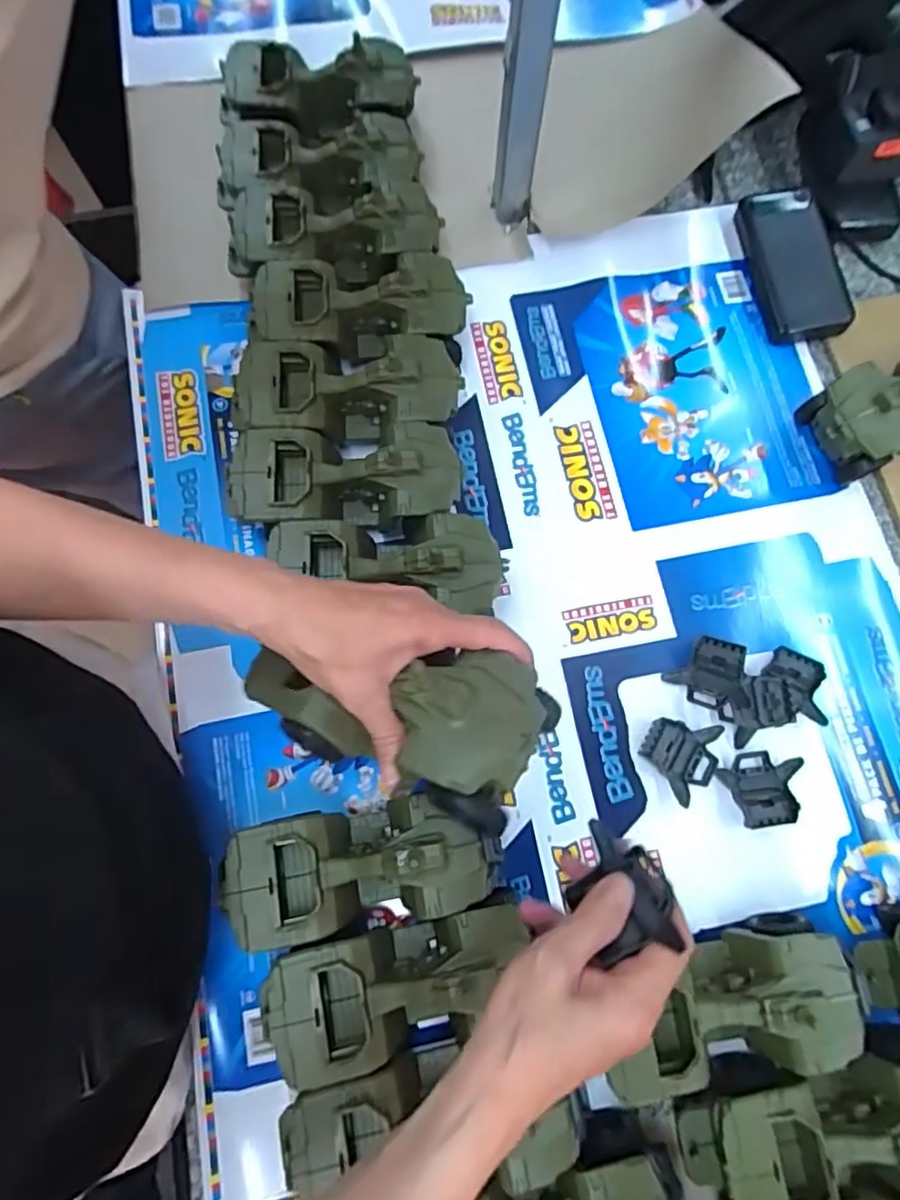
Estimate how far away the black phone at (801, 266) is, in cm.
62.6
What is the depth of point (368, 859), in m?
0.43
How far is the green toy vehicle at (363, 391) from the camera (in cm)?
55.4
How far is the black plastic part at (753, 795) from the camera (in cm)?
51.0
